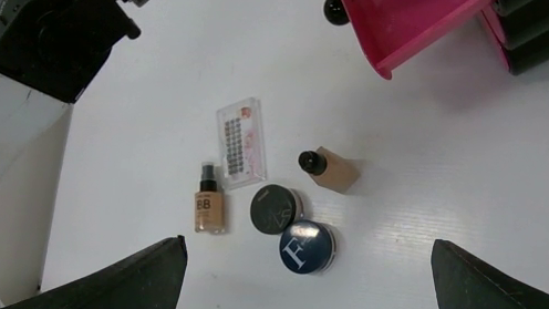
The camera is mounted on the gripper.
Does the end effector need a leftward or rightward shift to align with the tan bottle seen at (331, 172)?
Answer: right
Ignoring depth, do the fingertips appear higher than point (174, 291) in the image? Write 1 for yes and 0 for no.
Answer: 1
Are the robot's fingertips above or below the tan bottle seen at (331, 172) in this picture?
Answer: below
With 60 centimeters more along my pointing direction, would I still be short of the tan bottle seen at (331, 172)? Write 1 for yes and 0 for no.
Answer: 0
